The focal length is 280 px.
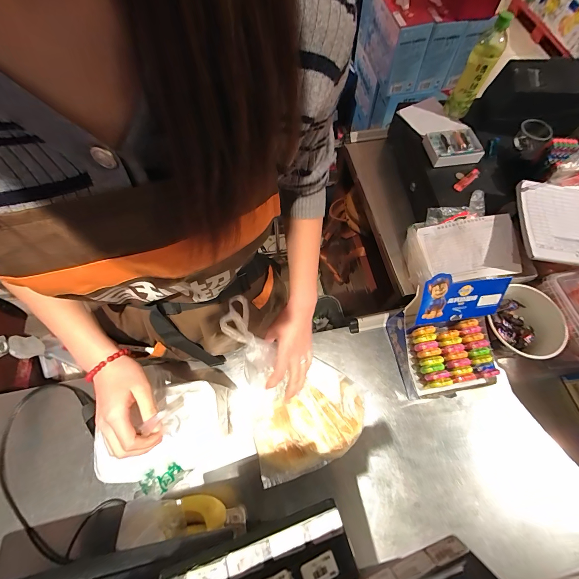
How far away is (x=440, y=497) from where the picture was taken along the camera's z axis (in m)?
0.541

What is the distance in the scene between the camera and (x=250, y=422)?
564 millimetres

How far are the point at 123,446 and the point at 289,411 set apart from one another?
28.0 cm

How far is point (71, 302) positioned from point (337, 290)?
1.030 metres

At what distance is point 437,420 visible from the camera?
594 millimetres

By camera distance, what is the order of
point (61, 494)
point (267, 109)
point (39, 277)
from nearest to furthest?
point (267, 109), point (39, 277), point (61, 494)

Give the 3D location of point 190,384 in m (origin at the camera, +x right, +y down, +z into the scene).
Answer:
(-0.160, 0.154, 0.459)

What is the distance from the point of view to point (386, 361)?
2.094 feet

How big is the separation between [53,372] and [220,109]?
105.6 centimetres

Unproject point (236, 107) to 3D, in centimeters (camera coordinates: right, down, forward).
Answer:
(-3.2, -11.1, 17.3)

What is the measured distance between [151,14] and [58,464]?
72.1cm

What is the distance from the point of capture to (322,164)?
15.56 inches

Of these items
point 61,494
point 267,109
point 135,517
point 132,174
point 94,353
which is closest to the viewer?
point 267,109

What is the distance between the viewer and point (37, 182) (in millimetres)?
203

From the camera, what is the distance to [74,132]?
17.9cm

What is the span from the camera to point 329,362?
62.3 centimetres

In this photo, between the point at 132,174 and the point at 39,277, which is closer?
the point at 132,174

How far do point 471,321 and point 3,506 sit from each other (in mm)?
949

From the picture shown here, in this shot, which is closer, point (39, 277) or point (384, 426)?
point (39, 277)

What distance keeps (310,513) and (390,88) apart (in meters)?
1.353

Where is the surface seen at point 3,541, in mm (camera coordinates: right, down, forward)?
(-502, 441, 498)

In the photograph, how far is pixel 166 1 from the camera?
0.447 ft

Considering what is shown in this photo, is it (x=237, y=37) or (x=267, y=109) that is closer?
(x=237, y=37)
